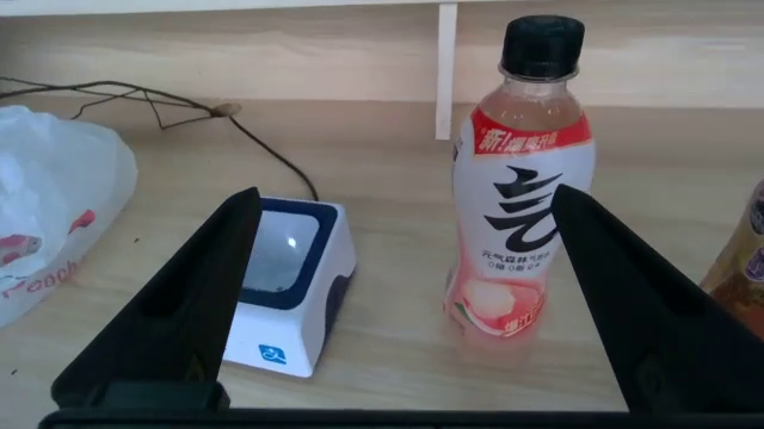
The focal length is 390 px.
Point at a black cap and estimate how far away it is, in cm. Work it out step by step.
Pixel: (544, 36)
Edge pixels: (504, 40), (579, 53)
Apparent span = sqrt((579 - 504)^2 + (53 - 40)^2) = 76 px
Physical span ≈ 2.8 cm
Distance from the camera = focal length * physical span / apparent span = 390 * 2.8 / 76 = 14.4 cm
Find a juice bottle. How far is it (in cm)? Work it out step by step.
Pixel: (523, 147)
Edge pixels: (452, 172), (591, 180)
Apparent span = sqrt((591 - 452)^2 + (180 - 172)^2) = 139 px
Physical span ≈ 6.1 cm
Distance from the camera = focal length * physical span / apparent span = 390 * 6.1 / 139 = 17.1 cm
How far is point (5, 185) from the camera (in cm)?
31.2
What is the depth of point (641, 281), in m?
0.083
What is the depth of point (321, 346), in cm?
26.8
